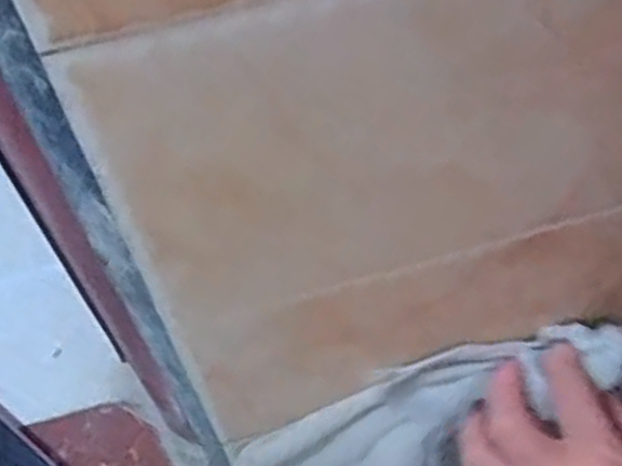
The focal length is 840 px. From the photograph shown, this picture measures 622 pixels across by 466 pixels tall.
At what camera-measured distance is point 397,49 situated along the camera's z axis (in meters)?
0.22

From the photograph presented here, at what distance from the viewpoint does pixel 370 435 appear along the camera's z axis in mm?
422

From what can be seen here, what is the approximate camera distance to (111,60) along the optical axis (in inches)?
7.61

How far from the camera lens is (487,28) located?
0.722 ft

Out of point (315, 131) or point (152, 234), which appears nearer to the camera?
point (315, 131)

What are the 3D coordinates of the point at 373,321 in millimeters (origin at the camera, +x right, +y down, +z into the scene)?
(27, 39, 363)

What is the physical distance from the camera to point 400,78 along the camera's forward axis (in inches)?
8.90

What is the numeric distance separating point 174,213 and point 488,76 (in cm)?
9.9

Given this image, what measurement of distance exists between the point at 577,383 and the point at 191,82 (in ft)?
0.90

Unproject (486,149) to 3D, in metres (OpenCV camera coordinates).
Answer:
(0.056, -0.027, 0.267)

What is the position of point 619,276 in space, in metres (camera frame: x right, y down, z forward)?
(0.146, 0.021, 0.398)

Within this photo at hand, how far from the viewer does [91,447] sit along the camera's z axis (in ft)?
2.26

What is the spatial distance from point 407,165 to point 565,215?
9.4 centimetres

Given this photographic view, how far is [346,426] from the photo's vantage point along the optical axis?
42.3cm

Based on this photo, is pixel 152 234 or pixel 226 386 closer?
pixel 152 234

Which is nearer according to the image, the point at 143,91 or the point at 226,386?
the point at 143,91

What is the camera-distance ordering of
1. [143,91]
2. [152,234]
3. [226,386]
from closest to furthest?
[143,91], [152,234], [226,386]

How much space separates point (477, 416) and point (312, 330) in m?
0.11

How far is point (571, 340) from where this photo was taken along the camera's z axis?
1.402ft

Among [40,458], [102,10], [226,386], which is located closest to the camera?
[102,10]

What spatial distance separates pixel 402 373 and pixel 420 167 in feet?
0.54

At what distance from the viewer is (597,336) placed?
0.42 metres

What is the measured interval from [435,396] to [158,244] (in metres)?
0.20
